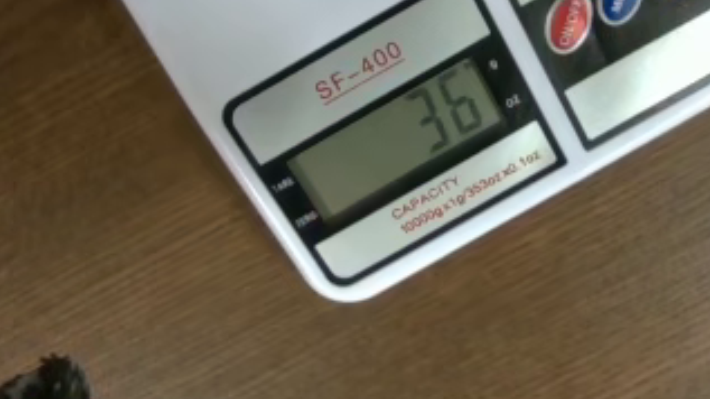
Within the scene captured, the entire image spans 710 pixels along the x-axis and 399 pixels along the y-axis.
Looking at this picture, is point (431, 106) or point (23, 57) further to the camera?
point (23, 57)

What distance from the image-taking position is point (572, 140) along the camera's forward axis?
180mm

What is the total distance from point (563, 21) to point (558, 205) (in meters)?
0.054

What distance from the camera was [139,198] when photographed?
0.682ft

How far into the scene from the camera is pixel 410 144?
0.180m

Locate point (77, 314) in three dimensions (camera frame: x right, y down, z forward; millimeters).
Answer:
(-76, 32, 216)

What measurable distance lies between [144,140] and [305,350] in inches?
2.90

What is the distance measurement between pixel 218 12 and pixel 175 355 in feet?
0.329

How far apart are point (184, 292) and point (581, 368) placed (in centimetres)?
11.6

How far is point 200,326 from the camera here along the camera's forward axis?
21.4 cm

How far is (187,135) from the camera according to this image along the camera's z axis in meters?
0.203

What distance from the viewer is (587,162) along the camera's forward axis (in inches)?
7.14

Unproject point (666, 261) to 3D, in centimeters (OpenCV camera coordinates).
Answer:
(9.0, 1.8, 20.1)

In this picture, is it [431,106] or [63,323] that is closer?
[431,106]

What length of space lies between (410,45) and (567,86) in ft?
0.133

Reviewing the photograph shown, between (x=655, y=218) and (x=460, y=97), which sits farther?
(x=655, y=218)

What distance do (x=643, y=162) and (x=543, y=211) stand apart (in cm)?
3.2

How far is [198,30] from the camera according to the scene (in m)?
0.172

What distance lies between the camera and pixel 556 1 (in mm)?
169

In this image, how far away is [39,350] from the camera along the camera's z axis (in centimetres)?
21.9

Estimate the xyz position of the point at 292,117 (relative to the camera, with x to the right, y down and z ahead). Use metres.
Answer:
(-0.015, -0.020, 0.178)
